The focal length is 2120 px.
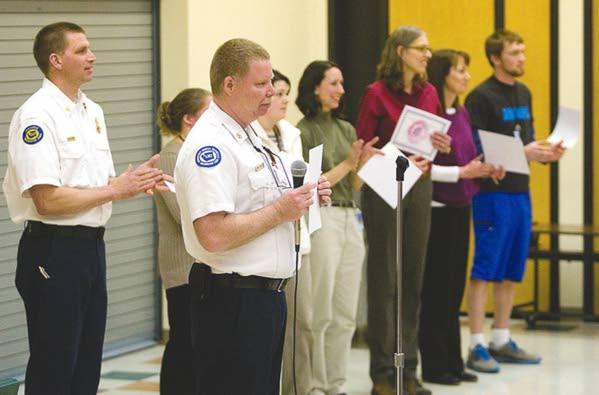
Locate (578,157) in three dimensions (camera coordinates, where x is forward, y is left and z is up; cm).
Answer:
(1492, -197, 28)

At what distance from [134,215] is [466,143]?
240 cm

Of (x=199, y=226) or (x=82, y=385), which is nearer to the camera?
(x=199, y=226)

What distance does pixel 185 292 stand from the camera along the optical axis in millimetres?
8791

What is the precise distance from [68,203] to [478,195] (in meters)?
5.30

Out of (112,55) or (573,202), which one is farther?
(573,202)

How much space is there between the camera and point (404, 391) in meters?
10.8

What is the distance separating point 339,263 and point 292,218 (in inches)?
165

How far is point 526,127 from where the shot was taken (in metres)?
12.4

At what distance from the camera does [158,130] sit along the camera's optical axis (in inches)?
516

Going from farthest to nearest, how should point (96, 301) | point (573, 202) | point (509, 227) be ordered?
point (573, 202) > point (509, 227) > point (96, 301)

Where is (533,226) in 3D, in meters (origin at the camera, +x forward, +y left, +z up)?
(14.85, -1.64, -0.20)

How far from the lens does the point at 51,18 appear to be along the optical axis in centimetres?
1163

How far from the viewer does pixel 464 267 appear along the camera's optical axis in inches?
464

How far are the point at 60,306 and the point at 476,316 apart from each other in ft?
17.0

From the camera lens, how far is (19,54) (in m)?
11.2

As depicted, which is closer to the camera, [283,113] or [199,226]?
[199,226]

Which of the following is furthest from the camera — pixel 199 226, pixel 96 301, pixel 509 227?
pixel 509 227

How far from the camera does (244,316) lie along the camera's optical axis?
20.5ft

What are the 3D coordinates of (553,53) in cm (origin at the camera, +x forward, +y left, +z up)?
(1499, -179, 102)

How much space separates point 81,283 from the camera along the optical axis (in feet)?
24.9

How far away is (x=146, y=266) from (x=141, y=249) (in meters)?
0.15

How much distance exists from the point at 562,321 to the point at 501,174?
3244 mm
